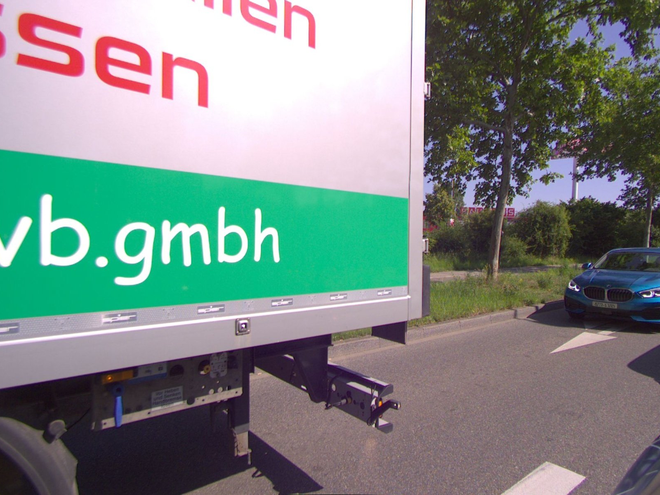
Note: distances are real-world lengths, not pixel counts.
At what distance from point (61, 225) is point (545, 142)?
14627mm

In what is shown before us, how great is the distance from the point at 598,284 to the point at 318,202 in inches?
301

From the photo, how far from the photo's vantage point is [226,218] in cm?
151

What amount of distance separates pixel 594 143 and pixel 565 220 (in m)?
7.50

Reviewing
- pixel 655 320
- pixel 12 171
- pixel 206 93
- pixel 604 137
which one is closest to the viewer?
pixel 12 171

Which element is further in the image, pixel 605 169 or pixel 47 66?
pixel 605 169

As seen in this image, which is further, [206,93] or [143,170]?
[206,93]

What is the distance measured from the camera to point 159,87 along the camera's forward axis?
1348 mm

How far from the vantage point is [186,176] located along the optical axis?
1424 millimetres

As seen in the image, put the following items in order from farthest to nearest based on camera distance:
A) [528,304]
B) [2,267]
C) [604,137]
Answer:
[604,137] → [528,304] → [2,267]

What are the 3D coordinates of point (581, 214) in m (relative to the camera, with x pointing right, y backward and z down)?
(19.37, -31.38, -2.49)

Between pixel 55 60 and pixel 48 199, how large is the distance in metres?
0.37

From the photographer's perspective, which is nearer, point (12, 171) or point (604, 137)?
point (12, 171)

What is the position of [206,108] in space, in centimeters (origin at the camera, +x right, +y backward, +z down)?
(-44, -145, -48)

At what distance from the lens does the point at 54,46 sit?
1.28 meters

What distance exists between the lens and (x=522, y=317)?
327 inches

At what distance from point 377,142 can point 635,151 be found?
22260 millimetres

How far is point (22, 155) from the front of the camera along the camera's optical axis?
123 centimetres

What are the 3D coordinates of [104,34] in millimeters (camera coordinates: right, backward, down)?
(-655, -1190, -596)

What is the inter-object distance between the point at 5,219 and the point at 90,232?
0.23 metres

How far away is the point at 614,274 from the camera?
766 centimetres

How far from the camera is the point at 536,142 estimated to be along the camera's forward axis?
11859mm

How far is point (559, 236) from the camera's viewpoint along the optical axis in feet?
89.0
